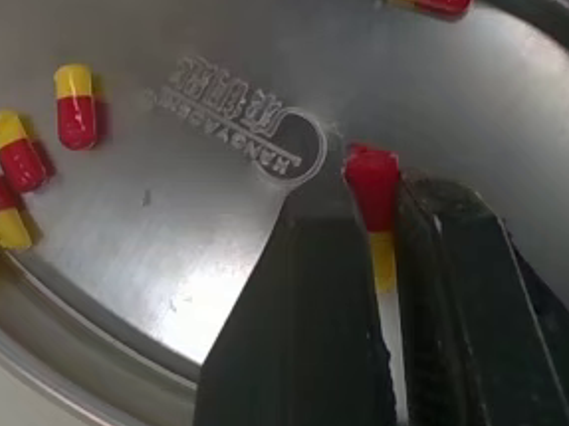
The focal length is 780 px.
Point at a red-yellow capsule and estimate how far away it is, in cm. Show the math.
Location: (76, 100)
Endpoints: (74, 64), (78, 149)
Span in the image = sqrt((78 - 74)^2 + (149 - 64)^2) = 85 px
Physical span ≈ 1.8 cm
Depth = focal length * physical span / span in the image = 780 * 1.8 / 85 = 16.5 cm
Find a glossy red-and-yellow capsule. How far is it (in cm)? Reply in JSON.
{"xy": [18, 157], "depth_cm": 15.9}
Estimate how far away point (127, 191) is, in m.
0.161
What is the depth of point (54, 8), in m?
0.168
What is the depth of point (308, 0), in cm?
15.8
